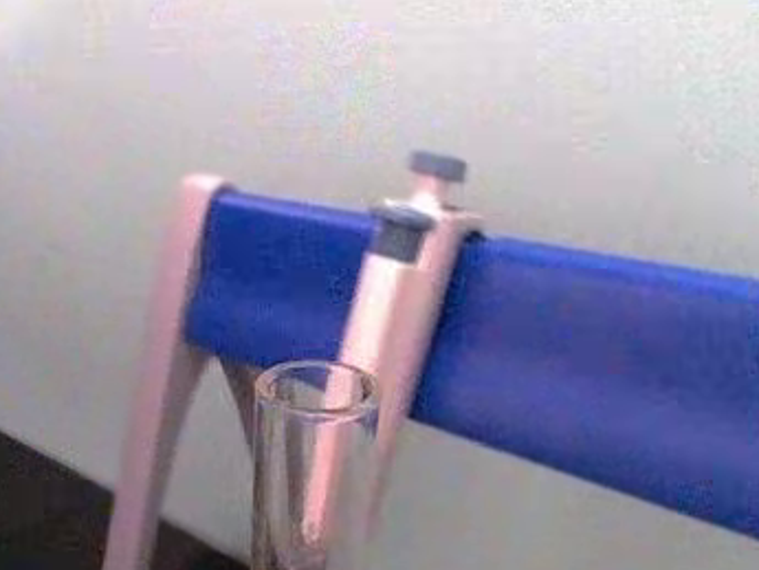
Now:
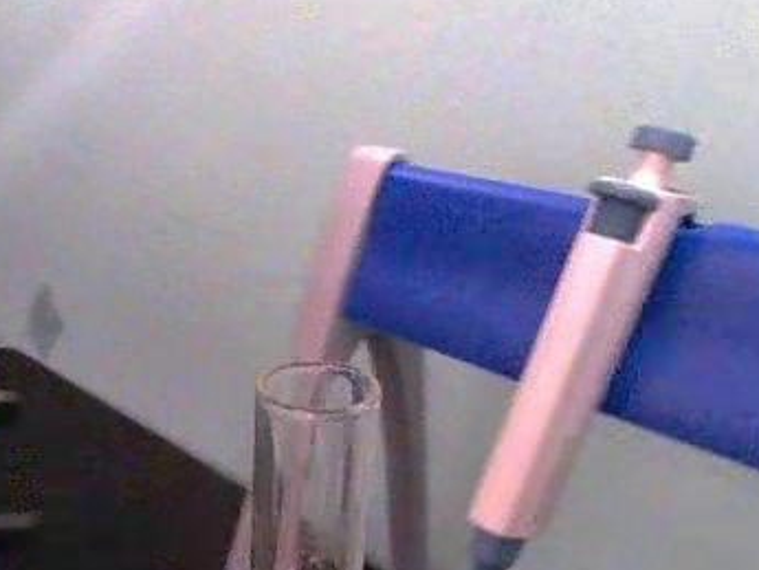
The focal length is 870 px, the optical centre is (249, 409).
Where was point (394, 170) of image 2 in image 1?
[220, 197]
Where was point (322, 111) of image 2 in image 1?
[175, 136]
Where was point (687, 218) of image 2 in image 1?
[473, 235]
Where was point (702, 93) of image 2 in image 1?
[506, 107]
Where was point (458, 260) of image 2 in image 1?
[281, 282]
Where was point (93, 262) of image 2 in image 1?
out of view
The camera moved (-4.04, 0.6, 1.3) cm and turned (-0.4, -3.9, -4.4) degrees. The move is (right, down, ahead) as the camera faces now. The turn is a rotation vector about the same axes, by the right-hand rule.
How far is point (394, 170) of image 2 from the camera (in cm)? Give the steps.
In image 1: (220, 197)
Lens distortion: small
Corrected for the turn = (220, 197) rotated by (0.4, 3.9, 4.4) degrees = (296, 191)
Disparity in x = 296 − 394 = -98 px
Pixels from centre = 296 − 249 = 47 px
Depth = (focal length × move right − pixels from centre × move ahead) ÷ disparity = (870 × (-4.04) − 47 × 1.3) ÷ (-98) = (-3514.8 − 61.1) ÷ (-98) = -3575.9 ÷ (-98) = 36.5 cm
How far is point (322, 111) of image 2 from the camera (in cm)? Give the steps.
In image 1: (175, 136)
Lens distortion: small
Corrected for the turn = (175, 136) rotated by (0.4, 3.9, 4.4) degrees = (256, 127)
Disparity in x = 256 − 322 = -66 px
Pixels from centre = 256 − 249 = 7 px
Depth = (focal length × move right − pixels from centre × move ahead) ÷ disparity = (870 × (-4.04) − 7 × 1.3) ÷ (-66) = (-3514.8 − 9.1) ÷ (-66) = -3523.9 ÷ (-66) = 53.4 cm
